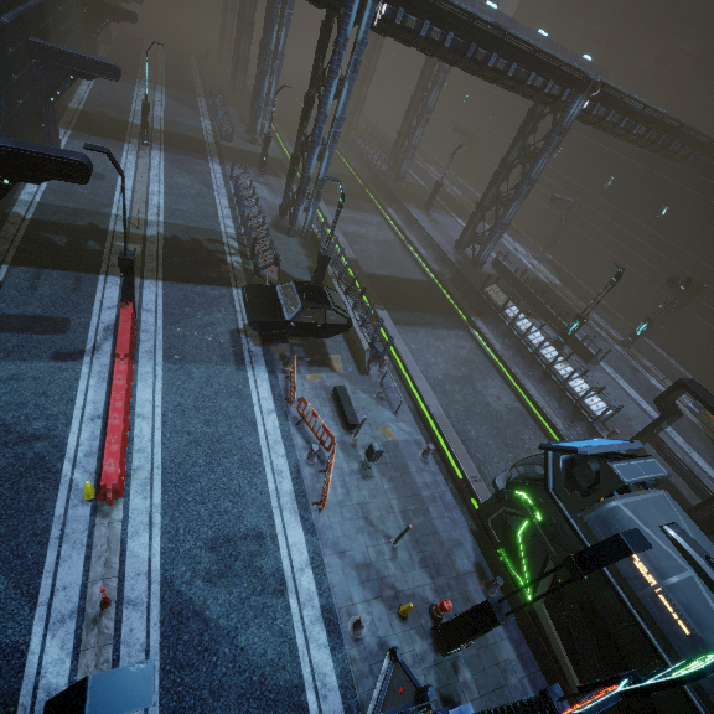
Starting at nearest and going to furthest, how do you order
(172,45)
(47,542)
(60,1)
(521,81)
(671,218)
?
(47,542)
(521,81)
(60,1)
(671,218)
(172,45)

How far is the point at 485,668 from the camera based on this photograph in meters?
9.83

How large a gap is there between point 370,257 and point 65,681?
80.7ft

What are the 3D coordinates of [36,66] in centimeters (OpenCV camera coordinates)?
(-1484, -1343, 1791)

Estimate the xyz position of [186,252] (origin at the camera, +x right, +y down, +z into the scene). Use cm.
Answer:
(-797, -487, 1824)

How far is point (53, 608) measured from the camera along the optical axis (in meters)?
7.74

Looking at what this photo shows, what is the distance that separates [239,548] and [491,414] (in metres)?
13.4

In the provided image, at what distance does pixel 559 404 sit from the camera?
68.1 ft

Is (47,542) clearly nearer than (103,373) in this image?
Yes

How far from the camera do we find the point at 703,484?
1737 cm

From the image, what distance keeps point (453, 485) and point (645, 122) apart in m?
25.9

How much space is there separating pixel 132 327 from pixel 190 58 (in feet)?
168

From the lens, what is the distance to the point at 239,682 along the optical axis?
7959 millimetres

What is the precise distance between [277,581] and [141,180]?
21963 millimetres

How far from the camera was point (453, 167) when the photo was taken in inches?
2026

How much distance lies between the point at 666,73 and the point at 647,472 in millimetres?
54001

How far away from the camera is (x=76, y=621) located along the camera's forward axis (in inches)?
305

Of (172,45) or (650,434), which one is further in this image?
(172,45)

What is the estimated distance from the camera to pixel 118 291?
14.9 m

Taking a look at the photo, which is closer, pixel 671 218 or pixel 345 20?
pixel 345 20

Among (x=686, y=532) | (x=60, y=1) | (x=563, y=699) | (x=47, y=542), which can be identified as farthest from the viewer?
(x=60, y=1)

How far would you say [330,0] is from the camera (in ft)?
53.2

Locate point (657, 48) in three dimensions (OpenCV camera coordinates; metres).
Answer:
(32.03, -32.90, 43.82)
